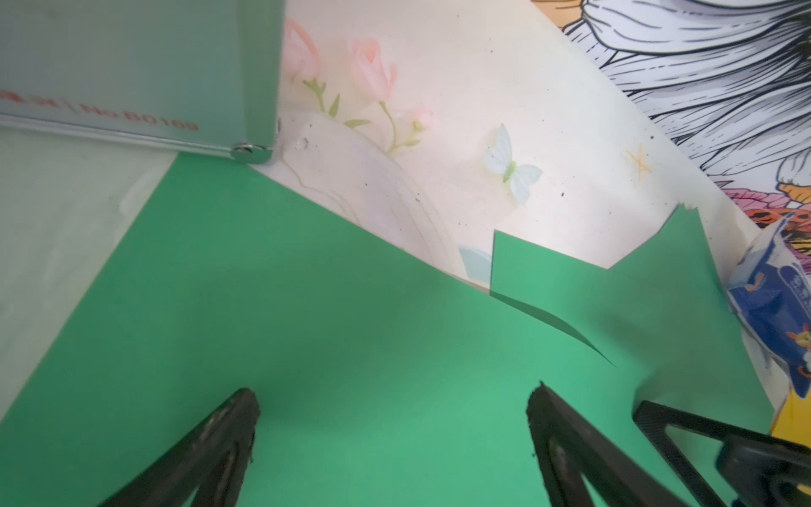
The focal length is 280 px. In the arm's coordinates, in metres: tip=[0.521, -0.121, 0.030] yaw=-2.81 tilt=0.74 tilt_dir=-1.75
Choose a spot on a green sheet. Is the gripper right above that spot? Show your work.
Green sheet: at (393, 368)
Going straight down, the gripper lands at: (375, 386)
Error right in the picture ≈ 0.008 m
Error up in the picture ≈ 0.006 m
Picture right, in the arm's axes = (cos(yaw), sin(yaw)) = (cos(-2.81), sin(-2.81)) = (-0.946, -0.326)
Picture up, in the arm's axes = (-sin(yaw), cos(yaw)) = (0.326, -0.946)
Move = error right · picture right + error up · picture up = 0.008 · (-0.946, -0.326) + 0.006 · (0.326, -0.946) = (-0.006, -0.008) m
New position = tip + move = (0.521, -0.121) + (-0.006, -0.008) = (0.515, -0.129) m
Length of the move = √((-0.006)² + (-0.008)²) = 0.010 m
Lined up (within 0.02 m)? 0.010 < 0.02, so yes
